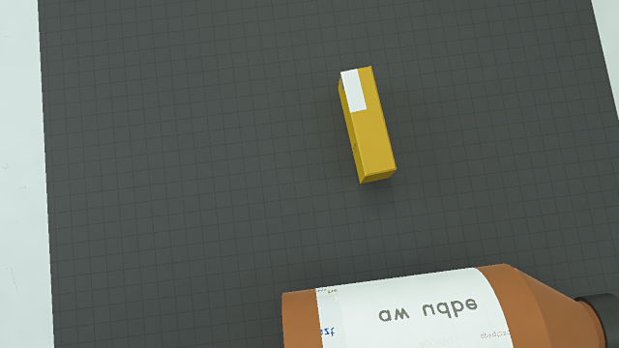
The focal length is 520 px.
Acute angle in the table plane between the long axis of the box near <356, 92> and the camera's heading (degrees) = 11
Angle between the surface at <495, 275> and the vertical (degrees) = 26
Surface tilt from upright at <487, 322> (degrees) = 66
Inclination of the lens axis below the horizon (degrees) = 81
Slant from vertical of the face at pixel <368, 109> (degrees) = 90
